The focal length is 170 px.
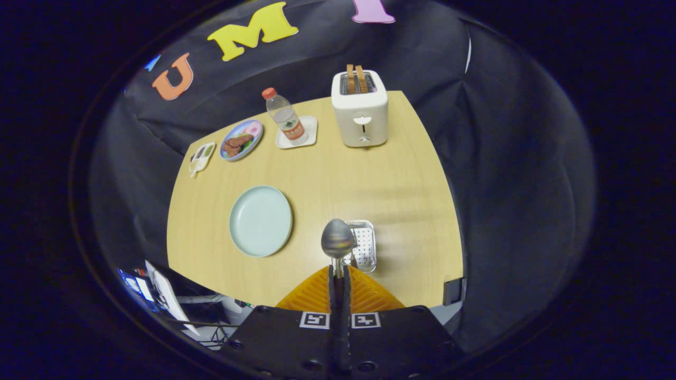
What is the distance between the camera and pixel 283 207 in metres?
0.411

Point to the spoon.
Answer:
(337, 240)

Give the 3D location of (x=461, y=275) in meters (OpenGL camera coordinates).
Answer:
(0.273, -0.216, -0.272)

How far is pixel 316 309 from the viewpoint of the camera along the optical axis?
0.232 feet

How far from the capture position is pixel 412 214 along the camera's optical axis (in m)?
0.364

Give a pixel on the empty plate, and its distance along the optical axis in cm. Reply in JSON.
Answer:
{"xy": [260, 220], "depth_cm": 40.9}

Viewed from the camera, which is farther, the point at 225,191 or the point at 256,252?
the point at 225,191

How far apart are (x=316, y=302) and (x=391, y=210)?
0.324 meters

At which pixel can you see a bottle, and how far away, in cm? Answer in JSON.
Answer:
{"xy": [285, 117], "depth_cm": 37.1}

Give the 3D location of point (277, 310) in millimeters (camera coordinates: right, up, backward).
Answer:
(-34, -68, -61)

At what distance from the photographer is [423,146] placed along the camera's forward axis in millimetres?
431

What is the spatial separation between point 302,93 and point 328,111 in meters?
0.232

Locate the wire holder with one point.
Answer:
(364,247)

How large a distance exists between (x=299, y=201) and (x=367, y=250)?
215 millimetres

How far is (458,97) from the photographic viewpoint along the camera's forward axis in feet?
1.747

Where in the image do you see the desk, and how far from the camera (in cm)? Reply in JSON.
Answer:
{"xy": [338, 174], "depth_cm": 43.8}

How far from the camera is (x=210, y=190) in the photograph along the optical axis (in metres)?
0.495

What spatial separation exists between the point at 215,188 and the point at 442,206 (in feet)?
2.371

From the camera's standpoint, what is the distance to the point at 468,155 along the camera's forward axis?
0.615 m

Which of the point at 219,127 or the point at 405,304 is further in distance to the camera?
the point at 219,127

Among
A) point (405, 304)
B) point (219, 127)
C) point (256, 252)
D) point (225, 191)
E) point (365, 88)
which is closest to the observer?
point (405, 304)

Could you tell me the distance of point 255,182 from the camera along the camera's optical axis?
18.60 inches
